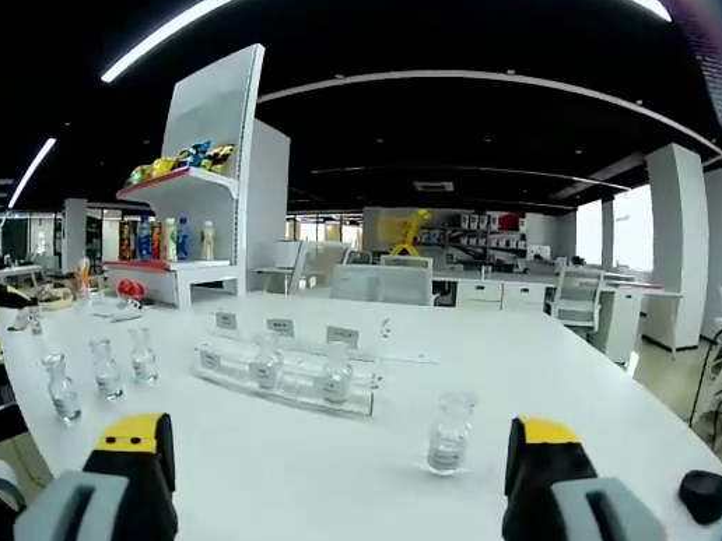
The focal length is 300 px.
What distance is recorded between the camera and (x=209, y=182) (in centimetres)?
106.9

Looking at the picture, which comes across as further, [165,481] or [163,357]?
[163,357]

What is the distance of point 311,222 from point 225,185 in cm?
467.4

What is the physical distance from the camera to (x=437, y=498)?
0.22 metres

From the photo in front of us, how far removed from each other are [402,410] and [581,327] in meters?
2.55

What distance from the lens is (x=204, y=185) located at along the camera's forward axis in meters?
1.09

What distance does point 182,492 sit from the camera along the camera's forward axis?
184mm

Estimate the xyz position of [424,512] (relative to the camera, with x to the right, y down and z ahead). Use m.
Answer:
(0.063, 0.220, 0.199)

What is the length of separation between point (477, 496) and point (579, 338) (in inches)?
28.78

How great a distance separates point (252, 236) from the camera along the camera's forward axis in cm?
317.9

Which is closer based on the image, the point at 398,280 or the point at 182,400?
the point at 182,400

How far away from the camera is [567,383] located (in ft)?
1.43

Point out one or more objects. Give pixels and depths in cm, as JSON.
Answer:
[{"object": "rack", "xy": [287, 373], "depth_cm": 41.9}]

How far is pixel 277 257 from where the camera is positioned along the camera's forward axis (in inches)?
117.16

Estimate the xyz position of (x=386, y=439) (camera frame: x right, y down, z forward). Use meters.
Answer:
(0.035, 0.210, 0.324)

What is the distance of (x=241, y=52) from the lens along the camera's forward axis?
46.73 inches

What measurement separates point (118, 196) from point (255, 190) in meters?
2.12

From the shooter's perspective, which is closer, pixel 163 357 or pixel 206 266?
pixel 163 357
